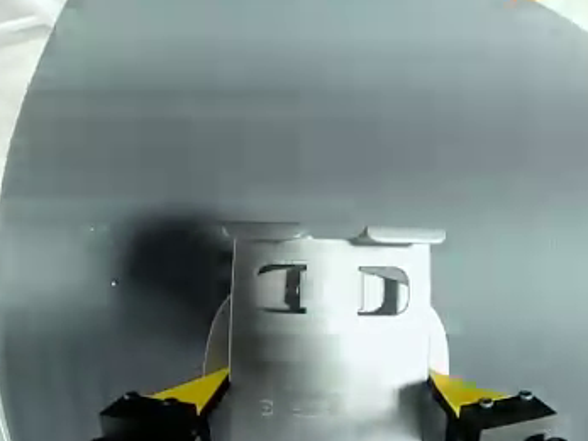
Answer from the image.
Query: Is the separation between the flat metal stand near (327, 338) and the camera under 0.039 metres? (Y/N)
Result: N
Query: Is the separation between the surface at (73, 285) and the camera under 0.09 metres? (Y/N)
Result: N
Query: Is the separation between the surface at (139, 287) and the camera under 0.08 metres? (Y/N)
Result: N
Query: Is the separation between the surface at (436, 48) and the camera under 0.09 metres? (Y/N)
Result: N
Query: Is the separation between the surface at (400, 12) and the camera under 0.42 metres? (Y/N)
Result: Y
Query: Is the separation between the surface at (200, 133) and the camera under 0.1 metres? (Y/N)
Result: N
